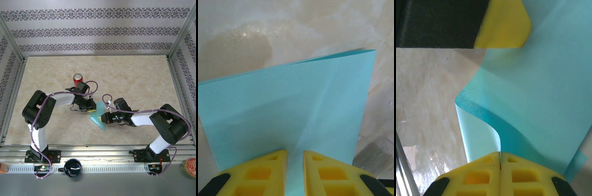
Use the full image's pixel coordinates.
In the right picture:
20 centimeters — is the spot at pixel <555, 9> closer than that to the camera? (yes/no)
Yes
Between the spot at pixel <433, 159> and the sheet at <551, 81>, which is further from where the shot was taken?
The spot at pixel <433, 159> is further.
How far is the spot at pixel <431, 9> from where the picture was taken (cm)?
I'd estimate 6.8 centimeters.
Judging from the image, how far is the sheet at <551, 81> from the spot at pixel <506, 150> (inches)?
2.2 inches
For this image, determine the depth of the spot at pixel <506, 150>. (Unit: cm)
The spot at pixel <506, 150> sits about 11.3 centimeters away.
